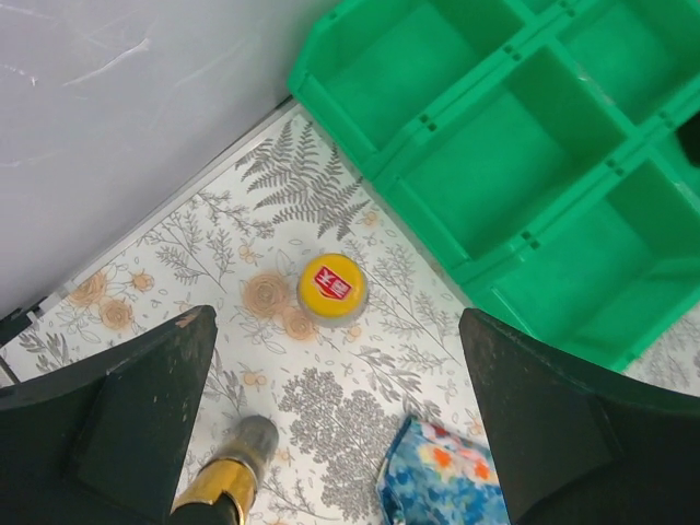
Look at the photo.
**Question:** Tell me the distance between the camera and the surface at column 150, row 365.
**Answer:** 3.9in

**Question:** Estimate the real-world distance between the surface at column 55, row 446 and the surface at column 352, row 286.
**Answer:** 6.2in

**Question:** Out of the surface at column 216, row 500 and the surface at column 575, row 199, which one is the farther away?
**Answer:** the surface at column 575, row 199

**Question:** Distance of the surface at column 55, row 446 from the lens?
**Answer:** 2.7in

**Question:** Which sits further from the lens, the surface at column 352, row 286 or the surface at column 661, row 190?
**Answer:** the surface at column 661, row 190

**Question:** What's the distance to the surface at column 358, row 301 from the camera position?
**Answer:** 8.5in

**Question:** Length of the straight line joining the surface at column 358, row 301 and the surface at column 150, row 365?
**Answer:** 5.0in

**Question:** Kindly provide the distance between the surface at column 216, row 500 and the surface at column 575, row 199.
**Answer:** 12.7in

